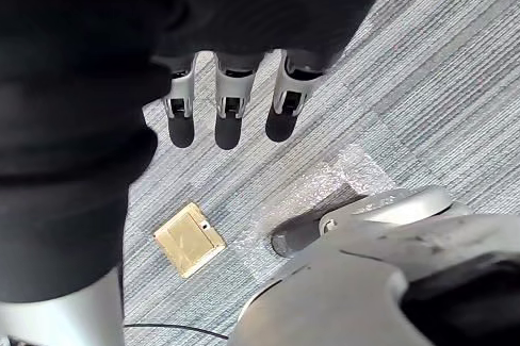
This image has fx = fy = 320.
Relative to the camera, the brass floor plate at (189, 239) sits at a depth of 62.0cm.
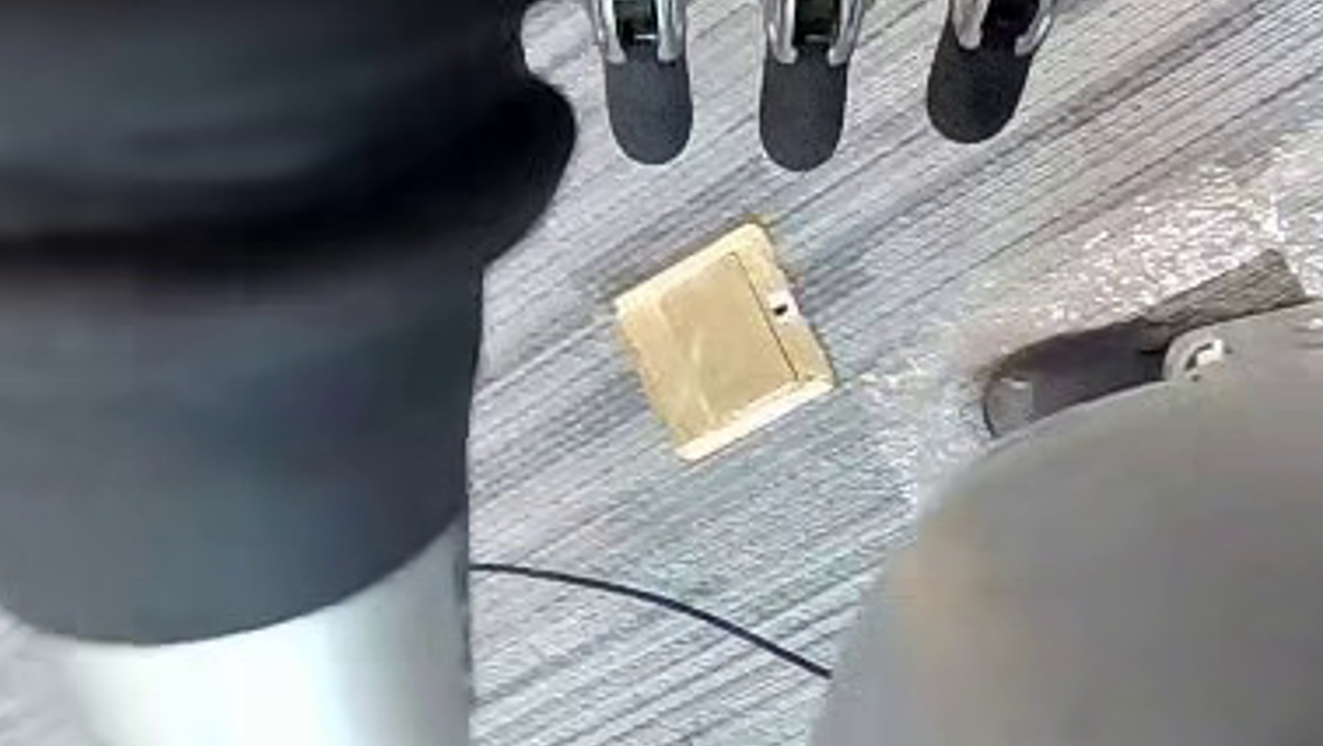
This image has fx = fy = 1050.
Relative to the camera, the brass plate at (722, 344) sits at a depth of 63.2cm.
